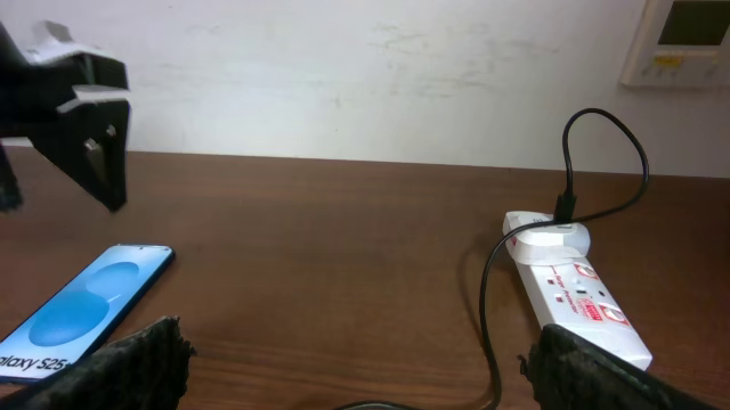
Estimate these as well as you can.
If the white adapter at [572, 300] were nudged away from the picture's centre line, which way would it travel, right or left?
Right.
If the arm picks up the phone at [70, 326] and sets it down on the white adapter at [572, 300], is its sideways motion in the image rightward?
Yes.
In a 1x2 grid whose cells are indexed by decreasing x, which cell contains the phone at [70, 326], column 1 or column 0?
Column 1.
